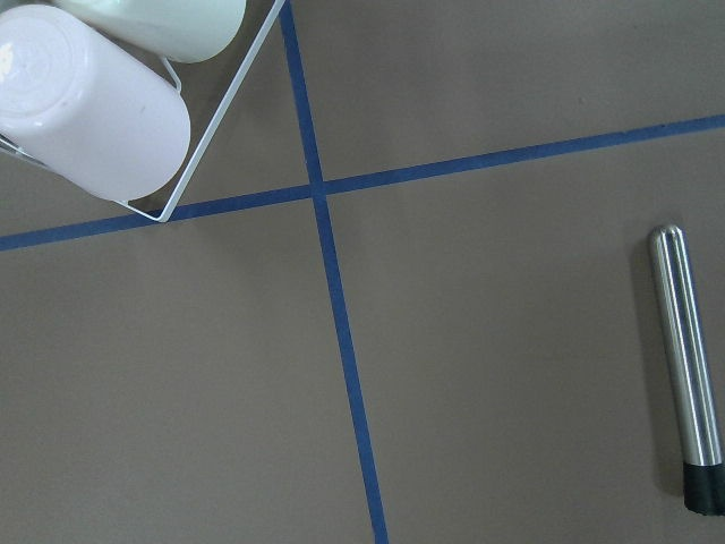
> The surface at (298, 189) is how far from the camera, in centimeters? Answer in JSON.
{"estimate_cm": 38.1}
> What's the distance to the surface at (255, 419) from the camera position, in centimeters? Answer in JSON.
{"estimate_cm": 37.8}
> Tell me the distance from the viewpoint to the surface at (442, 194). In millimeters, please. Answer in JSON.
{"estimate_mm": 388}
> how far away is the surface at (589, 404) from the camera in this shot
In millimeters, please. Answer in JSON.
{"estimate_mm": 393}
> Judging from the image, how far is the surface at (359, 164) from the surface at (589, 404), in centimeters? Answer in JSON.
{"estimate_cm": 24.6}
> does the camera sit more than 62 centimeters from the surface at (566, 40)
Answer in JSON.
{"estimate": false}
